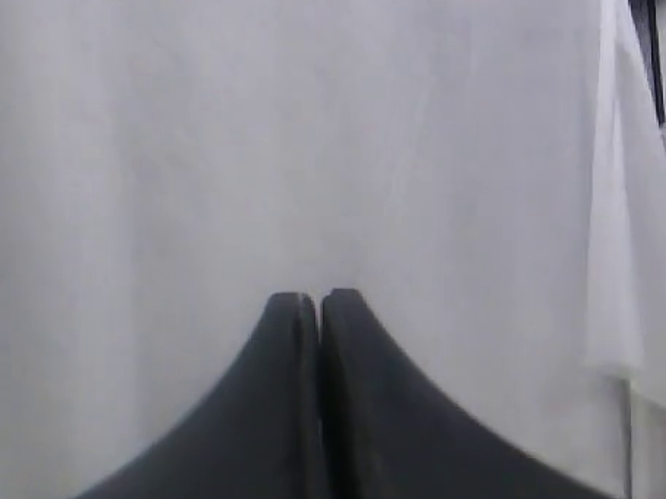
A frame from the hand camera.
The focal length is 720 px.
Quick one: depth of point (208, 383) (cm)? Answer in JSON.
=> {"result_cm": 75.5}
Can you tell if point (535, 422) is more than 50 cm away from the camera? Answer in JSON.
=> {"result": true}
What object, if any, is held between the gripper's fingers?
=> No object is visible between them.
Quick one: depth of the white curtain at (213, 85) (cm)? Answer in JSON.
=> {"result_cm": 74.5}
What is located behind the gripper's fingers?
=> A white, curtain-like fabric hangs behind the dark gripper fingers.
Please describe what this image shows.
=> The image shows two dark gripper fingers pointing upward in the frame, close together, in front of a large expanse of pale hanging fabric, with a narrow dark area at the upper right.
